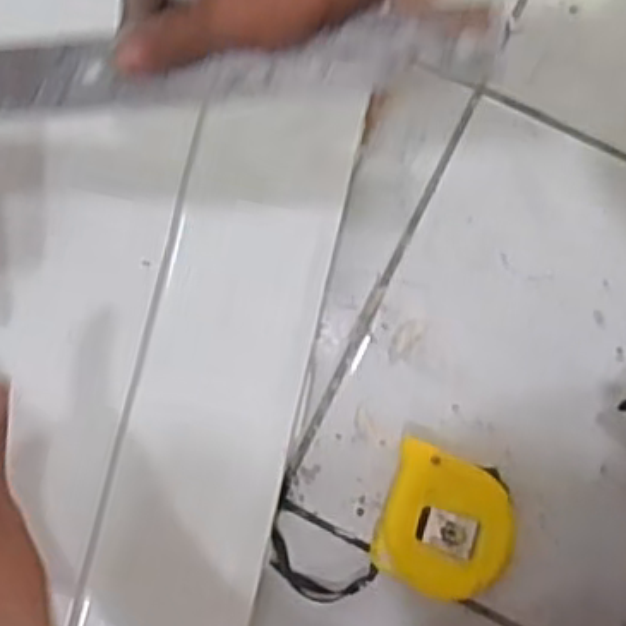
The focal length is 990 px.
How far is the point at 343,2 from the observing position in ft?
1.36

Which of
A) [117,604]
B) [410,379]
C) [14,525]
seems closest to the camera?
[14,525]

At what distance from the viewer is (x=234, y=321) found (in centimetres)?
60.1

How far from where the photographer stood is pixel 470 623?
61.3 centimetres

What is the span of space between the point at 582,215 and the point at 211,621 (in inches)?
13.45

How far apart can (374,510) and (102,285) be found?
213 millimetres

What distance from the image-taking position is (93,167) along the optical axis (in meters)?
0.57

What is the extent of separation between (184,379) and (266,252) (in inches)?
3.60

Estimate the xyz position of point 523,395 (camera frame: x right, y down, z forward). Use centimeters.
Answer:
(13.0, 5.0, 63.4)

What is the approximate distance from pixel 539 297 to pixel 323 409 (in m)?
0.16

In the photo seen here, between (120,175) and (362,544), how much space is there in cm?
26.4

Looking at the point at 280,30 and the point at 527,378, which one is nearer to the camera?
the point at 280,30

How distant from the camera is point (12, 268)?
0.56 meters

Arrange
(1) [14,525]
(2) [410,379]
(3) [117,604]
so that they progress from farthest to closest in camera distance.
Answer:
(2) [410,379] > (3) [117,604] > (1) [14,525]

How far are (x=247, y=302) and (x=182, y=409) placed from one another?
0.07 meters

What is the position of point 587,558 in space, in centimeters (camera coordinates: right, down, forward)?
(16.4, 14.6, 62.7)

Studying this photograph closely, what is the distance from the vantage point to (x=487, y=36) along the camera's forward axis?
42.4cm

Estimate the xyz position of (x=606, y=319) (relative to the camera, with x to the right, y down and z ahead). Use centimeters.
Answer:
(18.4, 0.3, 64.1)

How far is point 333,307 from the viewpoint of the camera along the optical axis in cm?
62.4

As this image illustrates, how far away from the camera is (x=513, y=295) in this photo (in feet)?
2.11

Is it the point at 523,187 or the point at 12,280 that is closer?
the point at 12,280

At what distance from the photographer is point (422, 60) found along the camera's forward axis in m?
0.43

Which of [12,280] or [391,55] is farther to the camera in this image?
[12,280]
